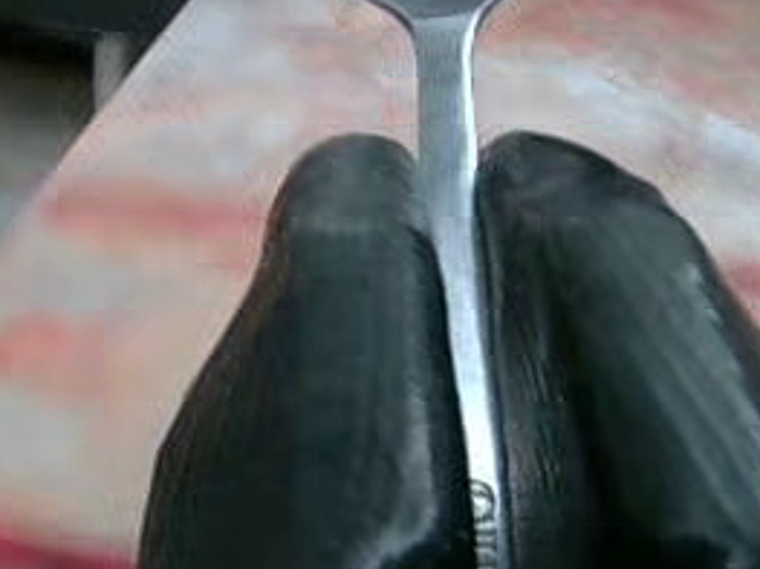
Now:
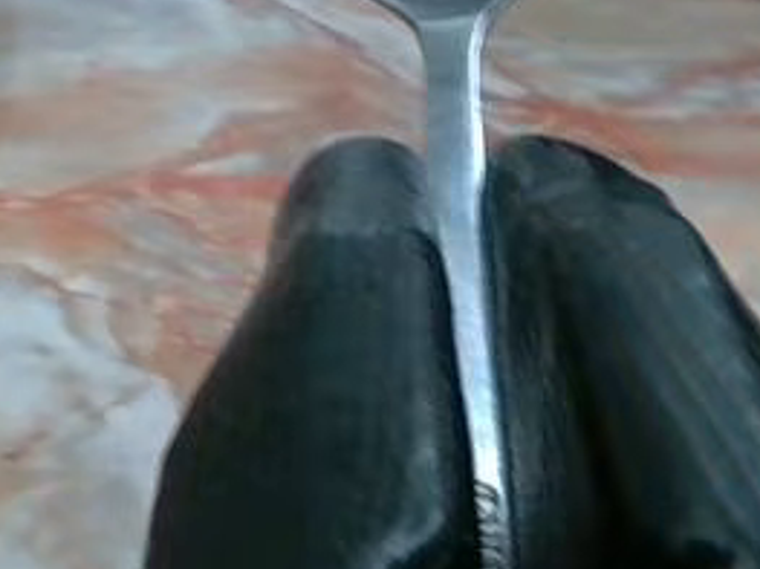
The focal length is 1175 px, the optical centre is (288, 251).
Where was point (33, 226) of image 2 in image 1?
[530, 40]
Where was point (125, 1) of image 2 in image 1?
out of view
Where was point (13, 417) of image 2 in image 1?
[654, 146]
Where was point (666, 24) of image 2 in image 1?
out of view
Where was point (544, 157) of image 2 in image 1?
on the gripper
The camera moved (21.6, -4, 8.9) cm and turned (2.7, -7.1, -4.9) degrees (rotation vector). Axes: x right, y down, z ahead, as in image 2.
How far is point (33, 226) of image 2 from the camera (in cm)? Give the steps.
In image 1: (530, 40)
Lens distortion: small
Corrected for the turn = (530, 40) rotated by (-2.7, 7.1, 4.9) degrees = (700, 119)
Parallax in x = 700 - 33 = 667 px
Pixels from centre = 700 - 288 = 412 px
Depth = (focal length * move right - pixels from centre * move ahead) / parallax = (1175 * 21.6 - 412 * 8.9) / 667 = (25380 - 3666.8) / 667 = 21713.2 / 667 = 32.6 cm
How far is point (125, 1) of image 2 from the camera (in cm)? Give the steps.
In image 1: out of view, so can't triangulate
Depth by eye: about 49.8 cm
